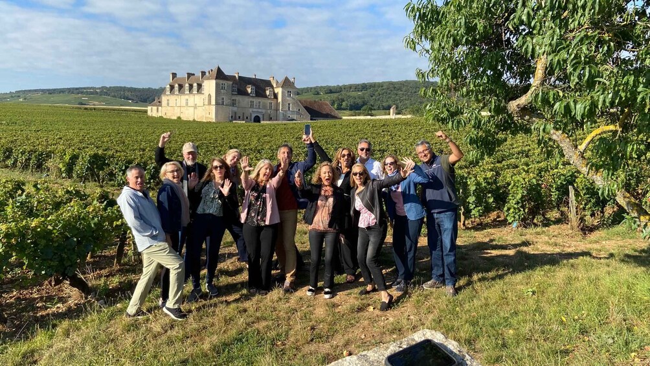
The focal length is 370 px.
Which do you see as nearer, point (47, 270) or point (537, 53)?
point (537, 53)

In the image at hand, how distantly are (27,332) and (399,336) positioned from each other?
13.6 ft

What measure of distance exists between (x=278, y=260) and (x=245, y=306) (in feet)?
3.36

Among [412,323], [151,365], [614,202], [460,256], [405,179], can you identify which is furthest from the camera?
[614,202]

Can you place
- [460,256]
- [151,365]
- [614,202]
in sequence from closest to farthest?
1. [151,365]
2. [460,256]
3. [614,202]

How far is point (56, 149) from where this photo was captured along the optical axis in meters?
15.6

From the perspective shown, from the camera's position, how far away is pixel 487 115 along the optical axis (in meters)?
5.11

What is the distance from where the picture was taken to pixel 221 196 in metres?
4.94

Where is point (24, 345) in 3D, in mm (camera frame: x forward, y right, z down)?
(3828, -3077, 1666)

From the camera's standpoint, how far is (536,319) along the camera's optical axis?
12.9 ft

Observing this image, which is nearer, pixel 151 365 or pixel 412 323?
pixel 151 365

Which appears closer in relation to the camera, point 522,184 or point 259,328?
point 259,328

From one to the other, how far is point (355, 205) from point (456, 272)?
1.75 metres

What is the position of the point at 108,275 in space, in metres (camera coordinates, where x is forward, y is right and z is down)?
(5.69, -3.30, 1.41)

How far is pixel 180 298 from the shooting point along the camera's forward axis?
171 inches

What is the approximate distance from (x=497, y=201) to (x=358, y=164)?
17.4 ft

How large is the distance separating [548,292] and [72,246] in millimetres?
5896

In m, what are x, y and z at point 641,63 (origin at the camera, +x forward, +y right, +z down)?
(3.46, 2.94, -1.10)

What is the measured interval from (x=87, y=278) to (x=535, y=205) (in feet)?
28.9

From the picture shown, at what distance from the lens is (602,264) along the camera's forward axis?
5594mm

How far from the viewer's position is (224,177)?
5.00m

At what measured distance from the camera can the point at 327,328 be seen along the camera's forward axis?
411 centimetres

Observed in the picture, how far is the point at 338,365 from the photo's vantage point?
3.32 m
